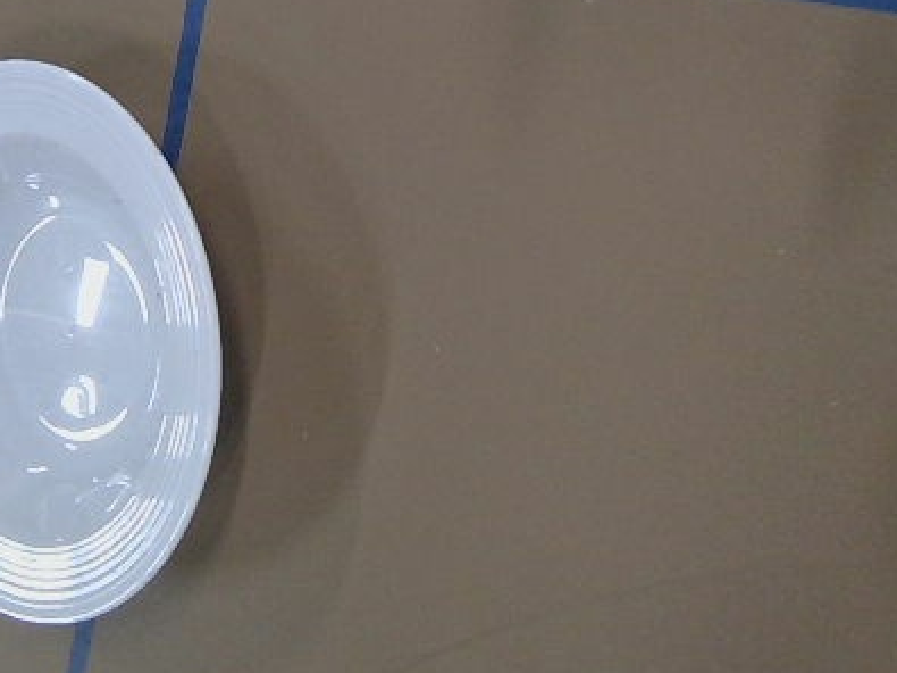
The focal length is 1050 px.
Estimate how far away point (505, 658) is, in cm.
33.7
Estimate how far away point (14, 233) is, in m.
0.452
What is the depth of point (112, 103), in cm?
38.1
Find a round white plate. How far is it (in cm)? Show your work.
Position in the image: (37, 346)
Endpoints: (35, 64), (35, 619)
Apparent span = 619 - 64 = 555 px
Physical span ≈ 21.7 cm
Depth = focal length × physical span / apparent span = 1050 × 21.7 / 555 = 41.1 cm
